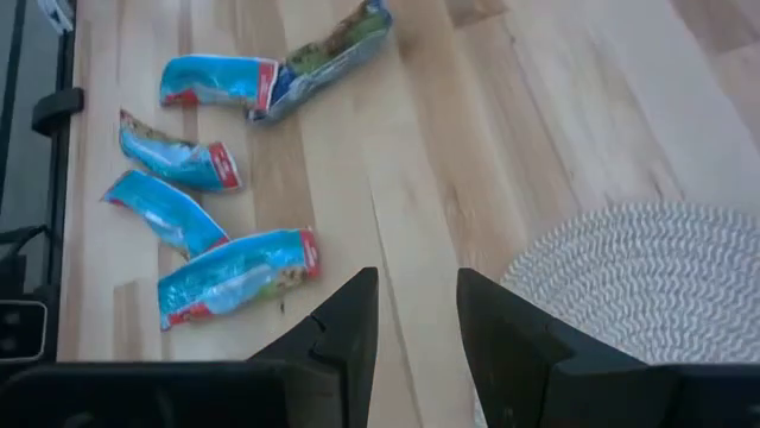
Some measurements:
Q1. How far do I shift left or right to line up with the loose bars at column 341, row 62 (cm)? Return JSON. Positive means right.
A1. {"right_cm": -4.0}

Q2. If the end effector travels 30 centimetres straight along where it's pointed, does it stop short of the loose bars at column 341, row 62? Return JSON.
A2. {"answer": false}

